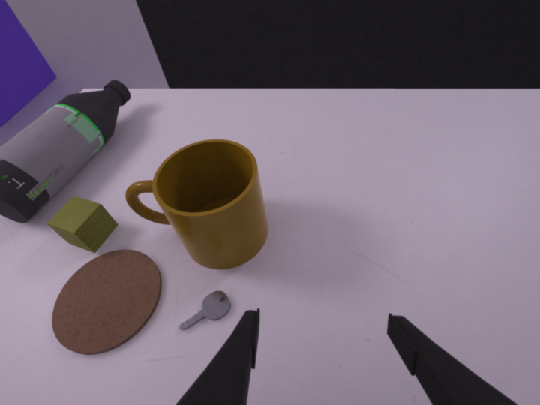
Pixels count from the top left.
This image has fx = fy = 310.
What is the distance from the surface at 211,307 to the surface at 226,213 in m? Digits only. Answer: 0.080
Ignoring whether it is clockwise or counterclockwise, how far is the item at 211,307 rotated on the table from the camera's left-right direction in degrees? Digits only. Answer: 32
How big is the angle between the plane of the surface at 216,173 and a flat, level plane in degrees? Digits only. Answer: 90
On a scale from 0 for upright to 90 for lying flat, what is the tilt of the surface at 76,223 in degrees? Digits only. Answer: 89
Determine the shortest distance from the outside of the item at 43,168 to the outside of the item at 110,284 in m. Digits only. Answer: 0.084
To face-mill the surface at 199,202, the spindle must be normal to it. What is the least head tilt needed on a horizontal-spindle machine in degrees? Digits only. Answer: 0
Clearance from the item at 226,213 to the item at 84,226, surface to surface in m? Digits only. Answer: 0.035
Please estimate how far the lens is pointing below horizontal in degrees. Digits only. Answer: 50
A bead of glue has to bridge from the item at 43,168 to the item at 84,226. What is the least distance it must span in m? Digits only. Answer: 0.044
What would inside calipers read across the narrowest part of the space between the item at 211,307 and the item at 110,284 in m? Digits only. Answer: 0.026
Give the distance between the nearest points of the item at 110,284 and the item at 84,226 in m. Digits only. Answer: 0.008
